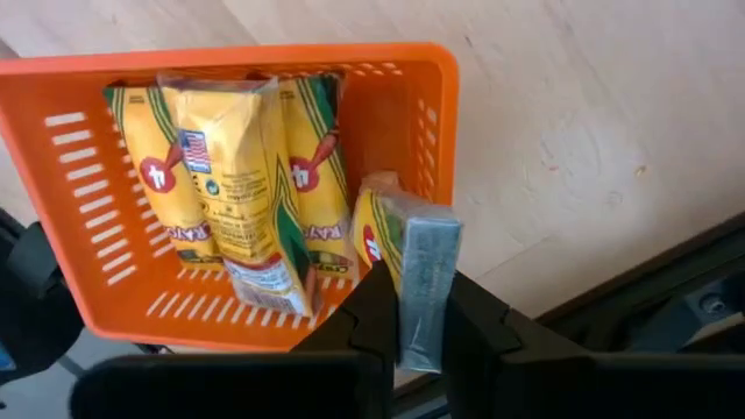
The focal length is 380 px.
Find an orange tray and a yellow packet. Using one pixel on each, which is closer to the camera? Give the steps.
Orange tray: pixel (148, 302), depth ~ 17.8 cm
Yellow packet: pixel (135, 103), depth ~ 13.6 cm
Comparison: 13.6 < 17.8
Closer: yellow packet
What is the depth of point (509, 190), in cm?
17.3
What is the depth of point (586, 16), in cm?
14.0
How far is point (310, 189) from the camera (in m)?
0.146
